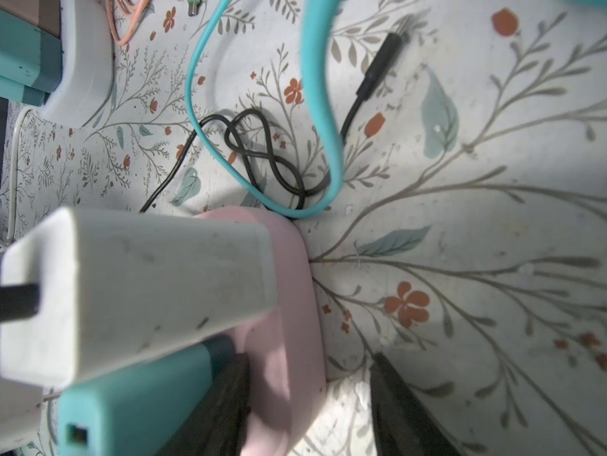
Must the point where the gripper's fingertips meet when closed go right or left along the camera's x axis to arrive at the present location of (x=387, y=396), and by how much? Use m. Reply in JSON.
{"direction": "right", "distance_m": 0.023}

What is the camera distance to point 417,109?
0.316ft

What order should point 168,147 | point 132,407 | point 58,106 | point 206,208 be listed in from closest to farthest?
point 132,407
point 206,208
point 168,147
point 58,106

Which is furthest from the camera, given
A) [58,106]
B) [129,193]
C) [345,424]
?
[58,106]

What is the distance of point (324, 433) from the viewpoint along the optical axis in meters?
0.11

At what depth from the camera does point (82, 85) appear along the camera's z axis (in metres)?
0.23

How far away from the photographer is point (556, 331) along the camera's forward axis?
0.242ft

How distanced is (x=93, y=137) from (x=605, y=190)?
1.179ft

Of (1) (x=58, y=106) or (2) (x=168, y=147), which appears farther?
(1) (x=58, y=106)

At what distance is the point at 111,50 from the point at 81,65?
3.3cm

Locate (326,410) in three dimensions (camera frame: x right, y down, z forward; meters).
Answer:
(0.010, 0.075, 0.114)

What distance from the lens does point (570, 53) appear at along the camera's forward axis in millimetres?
73

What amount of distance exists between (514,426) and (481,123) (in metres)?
0.09

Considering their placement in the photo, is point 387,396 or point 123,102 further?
point 123,102

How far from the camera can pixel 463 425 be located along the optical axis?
0.09 metres

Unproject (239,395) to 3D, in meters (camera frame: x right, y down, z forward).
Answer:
(-0.020, 0.048, 0.081)

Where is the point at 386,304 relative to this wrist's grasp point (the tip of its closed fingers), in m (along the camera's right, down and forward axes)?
(0.031, -0.020, 0.006)

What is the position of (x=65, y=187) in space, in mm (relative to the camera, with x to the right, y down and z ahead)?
(-270, -44, 298)

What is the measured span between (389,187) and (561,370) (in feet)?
0.24

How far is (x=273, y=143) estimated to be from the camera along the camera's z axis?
0.14 metres

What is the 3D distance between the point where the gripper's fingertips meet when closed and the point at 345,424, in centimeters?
3.6

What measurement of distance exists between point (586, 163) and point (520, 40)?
4.2 centimetres

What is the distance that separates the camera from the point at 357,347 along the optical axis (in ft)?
0.35

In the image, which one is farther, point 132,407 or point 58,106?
point 58,106

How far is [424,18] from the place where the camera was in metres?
0.10

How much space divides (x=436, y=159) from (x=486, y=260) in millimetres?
37

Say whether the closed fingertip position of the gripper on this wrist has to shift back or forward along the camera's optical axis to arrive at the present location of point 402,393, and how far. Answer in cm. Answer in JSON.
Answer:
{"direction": "back", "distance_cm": 2.3}
